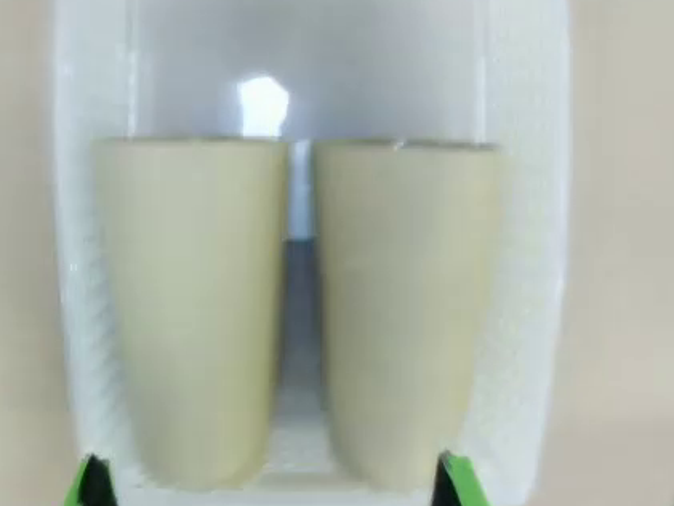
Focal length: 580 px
closer: the spot at 47,34 or the spot at 621,301:
The spot at 47,34.
estimated depth of the spot at 594,90:
321 mm.
camera-to-spot at 661,18 distance:
325 mm.
the spot at 458,236 distance to camera:
220 mm.
